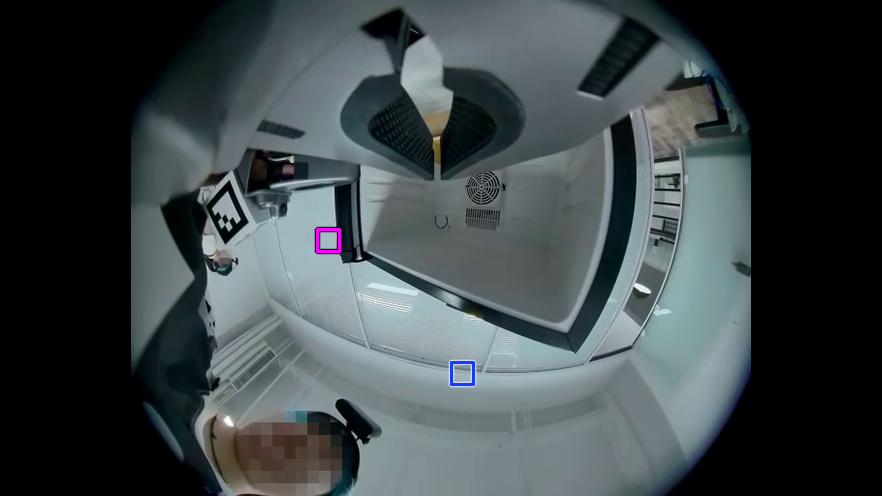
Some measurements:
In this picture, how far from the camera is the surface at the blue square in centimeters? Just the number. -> 103.6
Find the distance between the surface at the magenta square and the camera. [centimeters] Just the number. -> 95.5
